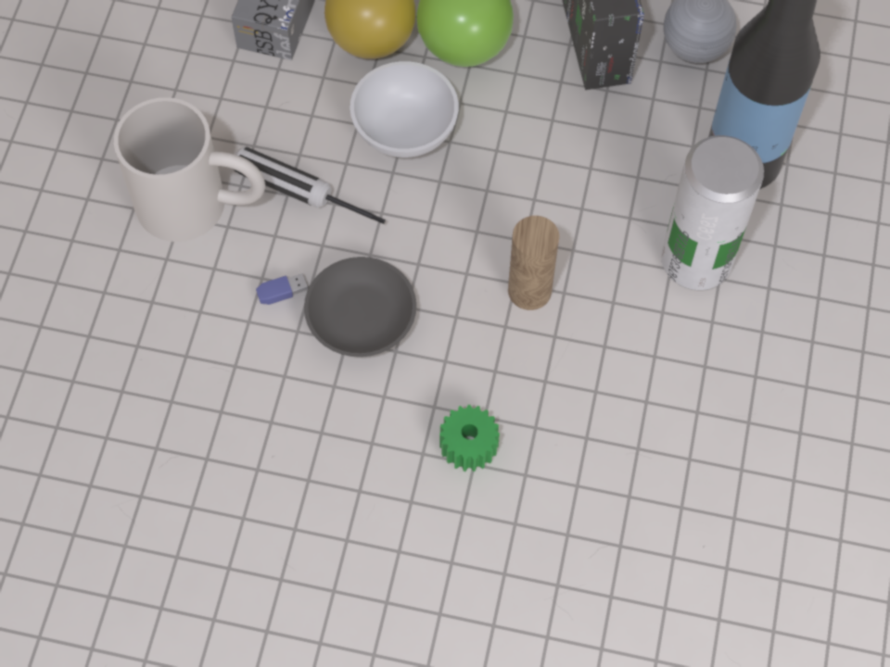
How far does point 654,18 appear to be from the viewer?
1303 millimetres

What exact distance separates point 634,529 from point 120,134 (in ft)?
1.492

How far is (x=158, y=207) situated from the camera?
1.166m

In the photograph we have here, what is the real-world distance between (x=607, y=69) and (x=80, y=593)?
55.3 centimetres

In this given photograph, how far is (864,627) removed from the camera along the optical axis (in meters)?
1.084

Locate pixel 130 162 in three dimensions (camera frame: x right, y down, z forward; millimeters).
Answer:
(-230, -125, 1186)

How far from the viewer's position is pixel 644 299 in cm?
119.2

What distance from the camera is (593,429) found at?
3.760ft

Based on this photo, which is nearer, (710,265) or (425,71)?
(710,265)

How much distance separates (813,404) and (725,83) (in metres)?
0.236

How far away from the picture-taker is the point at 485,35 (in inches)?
48.48

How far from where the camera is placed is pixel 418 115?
1256 millimetres

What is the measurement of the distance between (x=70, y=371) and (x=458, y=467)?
28.7 centimetres

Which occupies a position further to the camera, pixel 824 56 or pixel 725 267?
pixel 824 56

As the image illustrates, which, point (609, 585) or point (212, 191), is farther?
point (212, 191)

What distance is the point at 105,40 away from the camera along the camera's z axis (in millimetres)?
1291

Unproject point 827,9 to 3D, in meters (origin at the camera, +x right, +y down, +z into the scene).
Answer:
(0.308, -0.261, 1.308)

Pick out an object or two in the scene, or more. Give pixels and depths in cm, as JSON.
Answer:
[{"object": "USB stick", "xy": [280, 289], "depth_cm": 118.2}]
